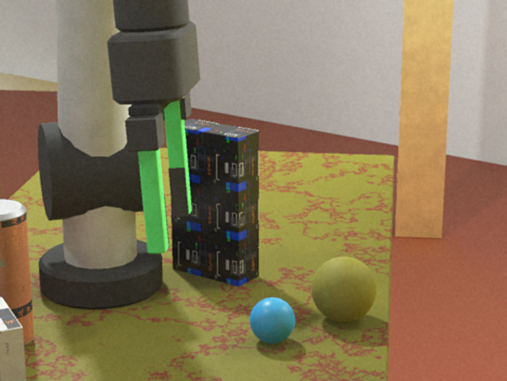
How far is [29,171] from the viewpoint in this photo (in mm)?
4254

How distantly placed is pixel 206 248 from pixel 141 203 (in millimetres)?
103

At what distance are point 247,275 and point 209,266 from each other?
4.3 cm

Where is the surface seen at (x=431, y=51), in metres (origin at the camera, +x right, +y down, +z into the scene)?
(0.526, -0.409, 3.372)

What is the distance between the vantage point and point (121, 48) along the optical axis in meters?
0.781

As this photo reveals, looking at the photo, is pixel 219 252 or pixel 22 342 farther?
pixel 219 252

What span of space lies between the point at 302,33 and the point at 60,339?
3790mm

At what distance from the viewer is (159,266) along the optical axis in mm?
1188

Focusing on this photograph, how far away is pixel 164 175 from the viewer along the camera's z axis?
1.608 meters

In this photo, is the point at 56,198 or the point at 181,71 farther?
the point at 56,198

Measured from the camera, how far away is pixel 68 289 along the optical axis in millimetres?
1147

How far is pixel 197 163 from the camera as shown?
1200mm

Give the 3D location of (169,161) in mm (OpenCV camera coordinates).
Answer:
(-65, -23, 892)

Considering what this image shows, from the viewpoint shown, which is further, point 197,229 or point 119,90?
point 197,229

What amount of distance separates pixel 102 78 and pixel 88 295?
0.221 m

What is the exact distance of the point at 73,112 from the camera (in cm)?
110.5

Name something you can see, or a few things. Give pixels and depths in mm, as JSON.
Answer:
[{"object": "box", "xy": [219, 205], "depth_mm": 1197}]

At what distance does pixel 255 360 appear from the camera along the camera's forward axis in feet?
3.413
